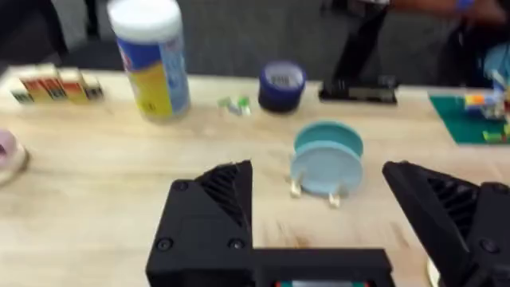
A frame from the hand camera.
true width of the dish rack ... 11.1 centimeters
farther from viewpoint the white canister vs the blue tape roll ... The blue tape roll
the dish rack depth from viewpoint ... 50.7 centimeters
